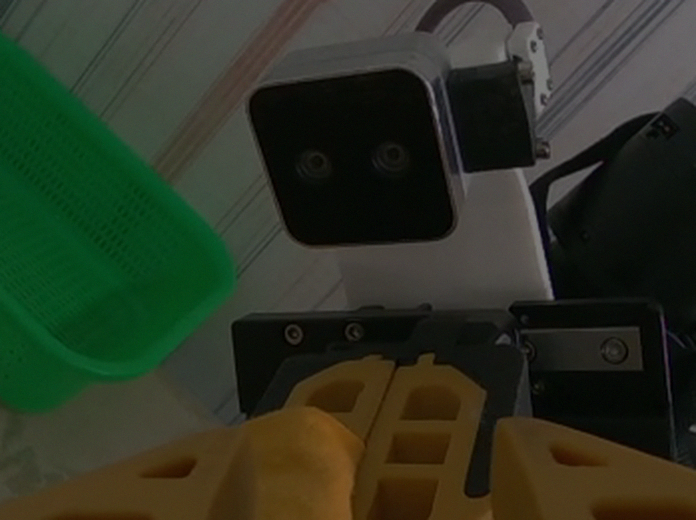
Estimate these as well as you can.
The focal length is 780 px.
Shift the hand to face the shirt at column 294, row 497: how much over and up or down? Go 1.0 centimeters left and 1.6 centimeters down.
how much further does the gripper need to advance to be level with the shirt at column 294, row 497 Still 0.8 centimeters.
